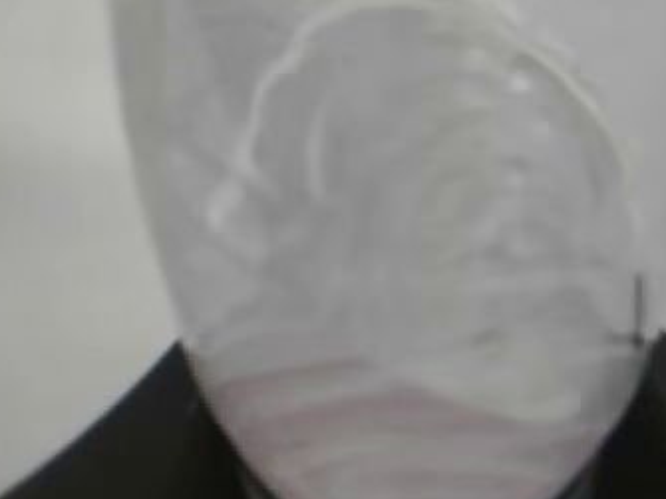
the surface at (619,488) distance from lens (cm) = 9.4
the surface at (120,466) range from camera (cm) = 8.3
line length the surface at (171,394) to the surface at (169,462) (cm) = 1.1
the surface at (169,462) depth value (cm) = 8.3
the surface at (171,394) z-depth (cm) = 9.4
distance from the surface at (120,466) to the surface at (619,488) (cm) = 4.5
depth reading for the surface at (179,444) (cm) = 8.6
